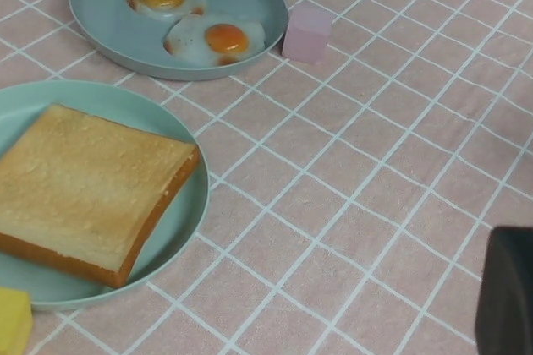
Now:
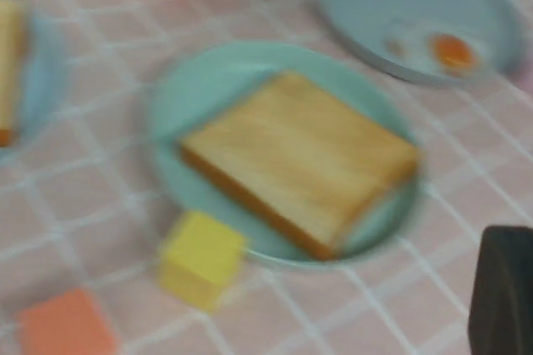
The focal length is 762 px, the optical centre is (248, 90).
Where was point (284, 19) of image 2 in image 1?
[43, 56]
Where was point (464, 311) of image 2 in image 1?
[269, 283]
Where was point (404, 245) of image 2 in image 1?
[200, 240]
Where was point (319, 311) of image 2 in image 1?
[130, 336]
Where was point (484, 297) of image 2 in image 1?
on the gripper
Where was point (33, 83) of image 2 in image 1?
out of view
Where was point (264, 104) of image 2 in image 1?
[27, 150]
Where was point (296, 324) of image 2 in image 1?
out of view
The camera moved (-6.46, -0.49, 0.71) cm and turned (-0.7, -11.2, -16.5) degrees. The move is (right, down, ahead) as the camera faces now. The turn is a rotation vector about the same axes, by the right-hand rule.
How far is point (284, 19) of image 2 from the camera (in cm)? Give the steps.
Same point in image 1: (43, 56)
Lens distortion: small
With the camera's turn undone = (43, 56) rotated by (0.7, 11.2, 16.5) degrees = (213, 14)
Parallax in x = 213 - 284 = -71 px
Pixels from centre = 213 - 248 = -35 px
Depth = (focal length × move right - pixels from centre × move ahead) / parallax = (762 × (-6.46) - (-35) × 0.71) / (-71) = (-4922.52 - (-24.85)) / (-71) = -4897.67 / (-71) = 69.0 cm
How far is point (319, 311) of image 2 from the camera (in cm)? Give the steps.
Same point in image 1: (130, 336)
Lens distortion: small
With the camera's turn undone = (130, 336) rotated by (0.7, 11.2, 16.5) degrees = (216, 300)
Parallax in x = 216 - 319 = -103 px
Pixels from centre = 216 - 248 = -32 px
Depth = (focal length × move right - pixels from centre × move ahead) / parallax = (762 × (-6.46) - (-32) × 0.71) / (-103) = (-4922.52 - (-22.72)) / (-103) = -4899.8 / (-103) = 47.6 cm
